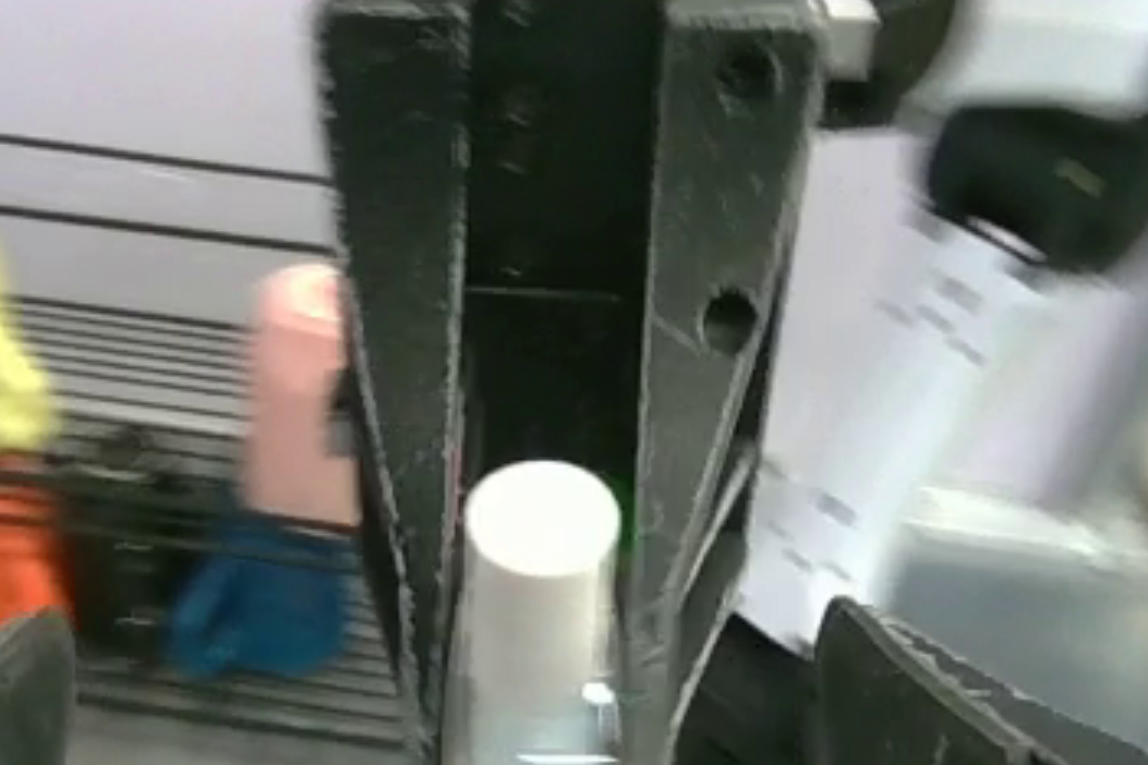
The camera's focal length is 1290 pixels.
1. gripper aperture needed for the white cap (centimetres)? Number only.
1.7
2. distance from camera to the white cap (centimetres)? Number only.
13.9
